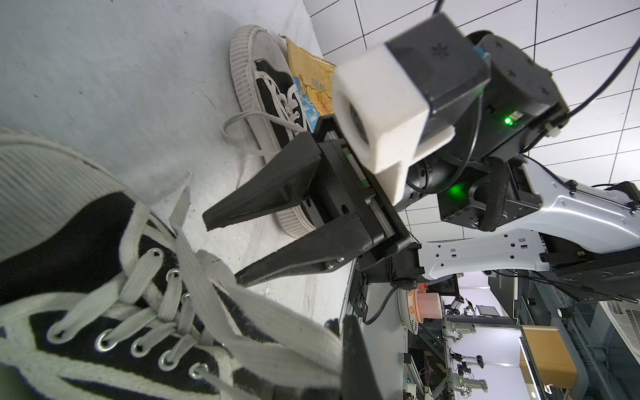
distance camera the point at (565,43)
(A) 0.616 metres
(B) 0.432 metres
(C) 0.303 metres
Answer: B
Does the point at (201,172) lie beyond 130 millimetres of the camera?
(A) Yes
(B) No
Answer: A
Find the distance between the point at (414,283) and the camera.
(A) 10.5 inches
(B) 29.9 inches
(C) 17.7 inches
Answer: C
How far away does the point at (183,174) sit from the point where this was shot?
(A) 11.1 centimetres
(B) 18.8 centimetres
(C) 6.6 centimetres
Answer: B
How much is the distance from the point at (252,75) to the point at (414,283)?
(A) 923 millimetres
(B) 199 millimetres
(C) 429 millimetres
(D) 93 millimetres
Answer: C
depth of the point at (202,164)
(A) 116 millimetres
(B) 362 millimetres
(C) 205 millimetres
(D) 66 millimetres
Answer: C
